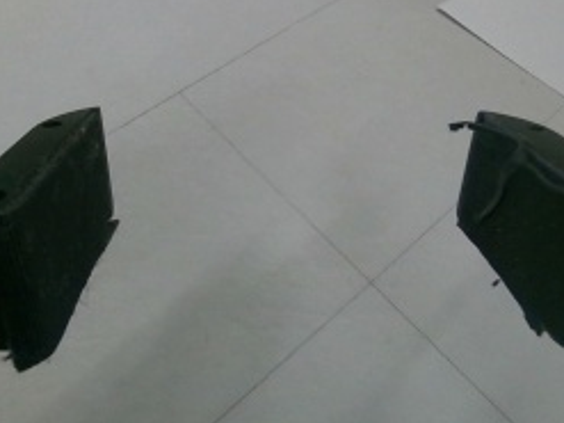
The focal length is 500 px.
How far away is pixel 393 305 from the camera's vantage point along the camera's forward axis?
0.457 ft

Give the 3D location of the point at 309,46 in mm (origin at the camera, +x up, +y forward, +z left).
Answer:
(63, 187, -10)

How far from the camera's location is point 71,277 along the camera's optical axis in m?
0.089

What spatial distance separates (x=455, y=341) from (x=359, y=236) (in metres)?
0.038

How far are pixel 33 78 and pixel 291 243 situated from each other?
4.38 inches

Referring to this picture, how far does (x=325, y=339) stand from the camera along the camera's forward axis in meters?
0.133

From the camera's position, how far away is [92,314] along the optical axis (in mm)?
132

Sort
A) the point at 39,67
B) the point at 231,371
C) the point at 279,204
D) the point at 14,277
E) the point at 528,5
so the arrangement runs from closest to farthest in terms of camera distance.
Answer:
the point at 14,277, the point at 231,371, the point at 279,204, the point at 39,67, the point at 528,5

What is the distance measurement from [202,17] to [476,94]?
108mm

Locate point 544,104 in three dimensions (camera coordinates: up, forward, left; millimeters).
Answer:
(38, 179, -93)

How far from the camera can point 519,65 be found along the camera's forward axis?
188mm

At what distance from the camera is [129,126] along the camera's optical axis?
0.538ft

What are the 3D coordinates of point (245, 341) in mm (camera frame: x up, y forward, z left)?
(-34, 132, 10)

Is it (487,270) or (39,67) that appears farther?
(39,67)

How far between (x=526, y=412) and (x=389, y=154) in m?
0.082

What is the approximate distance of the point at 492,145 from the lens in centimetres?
8.4

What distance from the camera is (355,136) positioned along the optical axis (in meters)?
0.167

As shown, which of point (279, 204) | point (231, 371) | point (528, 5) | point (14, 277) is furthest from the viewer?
point (528, 5)

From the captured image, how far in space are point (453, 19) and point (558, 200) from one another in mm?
150

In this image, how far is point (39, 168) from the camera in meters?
0.079

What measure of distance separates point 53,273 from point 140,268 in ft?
0.191

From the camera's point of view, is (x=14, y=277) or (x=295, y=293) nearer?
(x=14, y=277)

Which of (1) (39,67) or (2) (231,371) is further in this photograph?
(1) (39,67)
